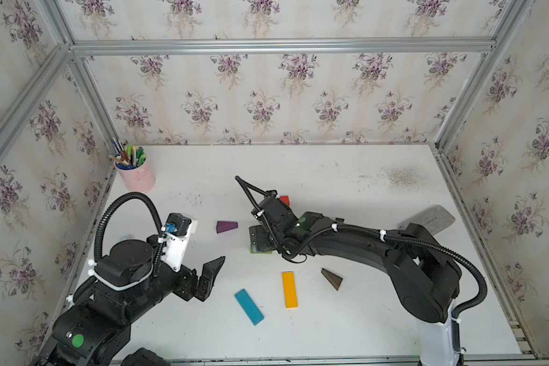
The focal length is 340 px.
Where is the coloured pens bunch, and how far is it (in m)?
(126, 157), 1.041 m
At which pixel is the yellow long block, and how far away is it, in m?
(287, 277), 0.907 m
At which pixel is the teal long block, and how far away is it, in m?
(242, 296), 0.871 m
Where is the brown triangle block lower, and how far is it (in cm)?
(335, 281), 88.2 cm
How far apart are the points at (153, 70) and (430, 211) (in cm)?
93.9
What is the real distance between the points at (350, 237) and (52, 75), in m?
0.80
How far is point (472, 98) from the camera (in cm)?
109.2
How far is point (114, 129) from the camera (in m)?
1.19
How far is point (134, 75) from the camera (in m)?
1.04
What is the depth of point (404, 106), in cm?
116.5
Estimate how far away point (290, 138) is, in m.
1.25
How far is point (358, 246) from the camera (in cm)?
56.9
